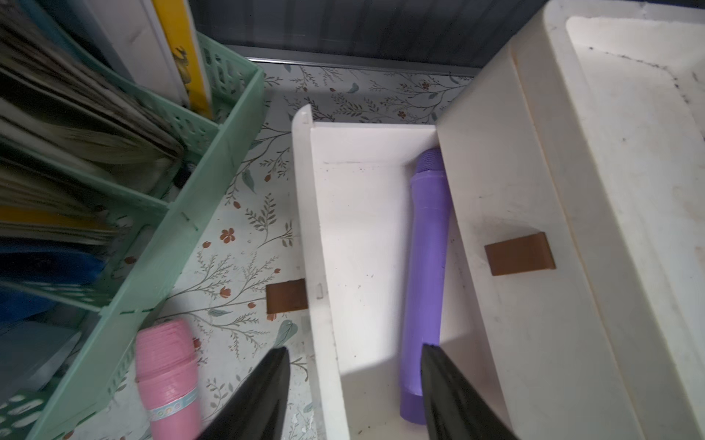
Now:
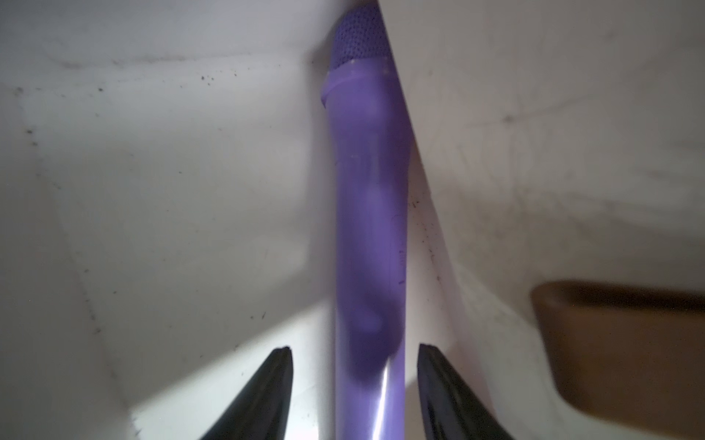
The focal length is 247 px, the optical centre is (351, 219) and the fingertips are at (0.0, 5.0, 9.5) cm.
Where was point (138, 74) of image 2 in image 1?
[342, 168]
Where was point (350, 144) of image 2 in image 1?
[423, 204]
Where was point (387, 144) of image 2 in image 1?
[439, 206]
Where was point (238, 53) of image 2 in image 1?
[378, 163]
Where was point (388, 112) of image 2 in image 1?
[442, 192]
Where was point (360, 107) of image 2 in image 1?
[429, 189]
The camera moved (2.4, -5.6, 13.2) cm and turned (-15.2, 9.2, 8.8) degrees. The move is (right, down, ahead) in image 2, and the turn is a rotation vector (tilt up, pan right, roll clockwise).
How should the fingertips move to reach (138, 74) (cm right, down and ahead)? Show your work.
Match in image 1: (342, 168)
Lens distortion: small
Corrected for the turn = (342, 168) rotated by (15.2, -9.2, -8.8) degrees = (285, 97)
Disparity in x = 285 - 138 = 147 px
Pixels from centre = 285 - 351 = -66 px
Depth = (focal length * move right - pixels from centre * move ahead) / disparity = (247 * 2.4 - (-66) * 13.2) / 147 = (592.8 - (-871.2)) / 147 = 1464 / 147 = 10.0 cm
Right of the camera: about -8.7 cm
Down from the camera: about -5.5 cm
From the fingertips = (right, down, depth) - fingertips = (-8.7, -5.5, 10.0) - (0.0, 5.0, 9.5) = (-8.7, -10.5, 0.5) cm
Would the fingertips close on that exact spot? no
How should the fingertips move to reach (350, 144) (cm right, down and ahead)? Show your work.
Match in image 1: (423, 204)
Lens distortion: small
Corrected for the turn = (423, 204) rotated by (15.2, -9.2, -8.8) degrees = (376, 129)
Disparity in x = 376 - 350 = 26 px
Pixels from centre = 376 - 351 = 25 px
Depth = (focal length * move right - pixels from centre * move ahead) / disparity = (247 * 2.4 - 25 * 13.2) / 26 = (592.8 - 330) / 26 = 262.8 / 26 = 10.1 cm
Right of the camera: about -0.1 cm
Down from the camera: about -2.9 cm
From the fingertips = (right, down, depth) - fingertips = (-0.1, -2.9, 10.1) - (0.0, 5.0, 9.5) = (-0.1, -7.9, 0.6) cm
Would the fingertips close on that exact spot? no
